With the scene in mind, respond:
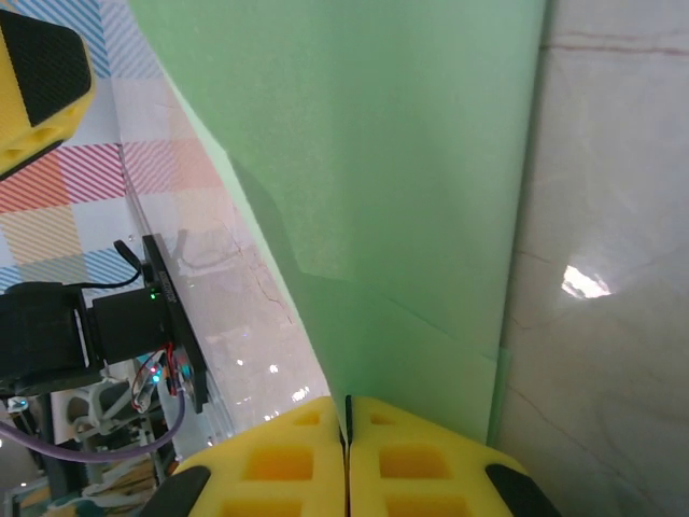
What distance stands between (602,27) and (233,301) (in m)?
0.193

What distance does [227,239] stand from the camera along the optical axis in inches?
7.81

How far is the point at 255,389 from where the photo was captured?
21.3cm

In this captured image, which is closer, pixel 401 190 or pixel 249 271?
pixel 401 190

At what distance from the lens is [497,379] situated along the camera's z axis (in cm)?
7.2

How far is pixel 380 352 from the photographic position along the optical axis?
84 millimetres

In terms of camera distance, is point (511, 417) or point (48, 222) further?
point (48, 222)

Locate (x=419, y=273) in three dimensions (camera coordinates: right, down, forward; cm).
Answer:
(1.5, 0.2, 7.8)

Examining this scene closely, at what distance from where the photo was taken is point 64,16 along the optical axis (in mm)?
479

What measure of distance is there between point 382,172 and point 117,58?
434 mm

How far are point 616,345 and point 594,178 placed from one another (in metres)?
0.021

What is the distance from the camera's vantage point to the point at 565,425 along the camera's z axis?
2.45 inches

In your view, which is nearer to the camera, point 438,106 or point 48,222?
point 438,106

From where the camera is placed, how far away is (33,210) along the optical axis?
58.5cm

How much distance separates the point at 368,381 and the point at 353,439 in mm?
18

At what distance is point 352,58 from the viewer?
0.070 metres

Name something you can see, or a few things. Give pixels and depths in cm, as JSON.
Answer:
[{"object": "green paper", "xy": [409, 162], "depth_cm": 7.2}]

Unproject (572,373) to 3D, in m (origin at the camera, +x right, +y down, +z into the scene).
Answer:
(0.033, 0.016, 0.060)
